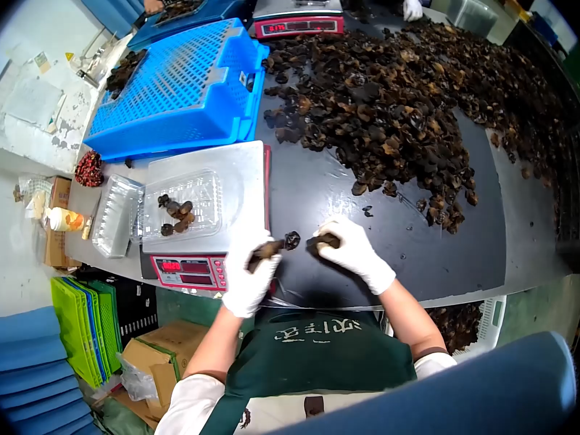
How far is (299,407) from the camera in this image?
0.186 metres

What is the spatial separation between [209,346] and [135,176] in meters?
0.577

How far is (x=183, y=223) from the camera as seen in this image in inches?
15.72

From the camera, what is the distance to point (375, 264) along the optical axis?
0.366 meters

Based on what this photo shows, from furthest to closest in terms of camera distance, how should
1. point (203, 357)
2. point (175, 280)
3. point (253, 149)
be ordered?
point (175, 280) > point (253, 149) > point (203, 357)

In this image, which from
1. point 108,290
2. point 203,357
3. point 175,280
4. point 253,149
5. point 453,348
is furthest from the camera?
point 108,290

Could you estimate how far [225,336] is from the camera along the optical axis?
0.993ft

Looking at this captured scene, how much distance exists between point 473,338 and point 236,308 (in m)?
1.113

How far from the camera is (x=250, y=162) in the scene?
1.365 feet

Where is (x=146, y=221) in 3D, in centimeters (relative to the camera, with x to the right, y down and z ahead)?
(-32.4, 0.8, 42.6)

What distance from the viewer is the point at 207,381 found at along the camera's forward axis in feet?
0.812

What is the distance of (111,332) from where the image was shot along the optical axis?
836 mm

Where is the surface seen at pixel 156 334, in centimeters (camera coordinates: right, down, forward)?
(-73.0, 63.8, 93.8)

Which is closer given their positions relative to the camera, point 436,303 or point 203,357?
point 203,357

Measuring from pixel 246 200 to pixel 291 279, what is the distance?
20.0 centimetres

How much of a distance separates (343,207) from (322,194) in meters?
0.056

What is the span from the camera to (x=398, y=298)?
34.1cm

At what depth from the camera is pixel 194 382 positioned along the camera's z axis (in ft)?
0.792

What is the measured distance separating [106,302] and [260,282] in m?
1.208

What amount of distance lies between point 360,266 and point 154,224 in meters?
0.429

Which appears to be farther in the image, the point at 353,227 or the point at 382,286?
the point at 353,227

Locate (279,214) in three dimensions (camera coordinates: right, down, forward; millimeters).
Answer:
(-24, -6, 506)

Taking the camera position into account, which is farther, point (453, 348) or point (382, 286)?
point (453, 348)
